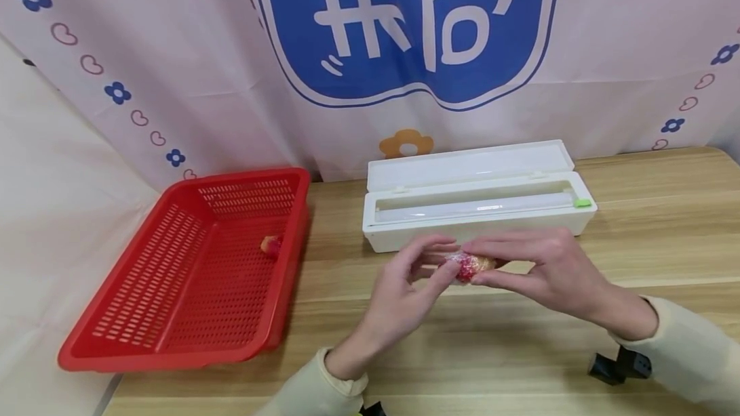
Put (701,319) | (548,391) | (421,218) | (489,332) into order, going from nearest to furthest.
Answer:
(701,319) < (548,391) < (489,332) < (421,218)

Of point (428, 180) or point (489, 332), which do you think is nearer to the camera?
point (489, 332)

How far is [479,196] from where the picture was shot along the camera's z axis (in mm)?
515

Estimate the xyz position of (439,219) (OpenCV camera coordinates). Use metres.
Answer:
(0.103, 0.018, 0.476)

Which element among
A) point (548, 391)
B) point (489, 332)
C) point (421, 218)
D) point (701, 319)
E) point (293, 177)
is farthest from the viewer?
point (293, 177)

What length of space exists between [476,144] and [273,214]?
1.351ft

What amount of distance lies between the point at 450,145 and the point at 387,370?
43.6 cm

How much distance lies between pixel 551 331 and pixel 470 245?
0.215m

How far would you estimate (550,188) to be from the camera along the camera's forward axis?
1.658 feet

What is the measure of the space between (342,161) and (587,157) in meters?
0.482

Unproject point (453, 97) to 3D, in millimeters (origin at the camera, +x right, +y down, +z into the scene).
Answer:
(136, -202, 527)

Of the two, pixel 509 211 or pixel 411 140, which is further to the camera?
pixel 411 140

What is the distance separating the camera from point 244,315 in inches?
21.04

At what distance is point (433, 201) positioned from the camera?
1.730 feet

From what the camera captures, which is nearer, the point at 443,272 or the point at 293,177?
the point at 443,272

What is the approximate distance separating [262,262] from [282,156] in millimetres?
220

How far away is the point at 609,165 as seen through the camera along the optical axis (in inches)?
22.84

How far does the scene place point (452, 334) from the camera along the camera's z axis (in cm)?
42.9

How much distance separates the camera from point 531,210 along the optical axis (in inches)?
17.83

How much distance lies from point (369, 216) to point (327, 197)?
0.594ft

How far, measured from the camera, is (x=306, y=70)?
492 millimetres

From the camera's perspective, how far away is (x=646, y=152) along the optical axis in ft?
1.929

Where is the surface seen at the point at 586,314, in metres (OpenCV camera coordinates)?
(0.194, 0.106, 0.271)
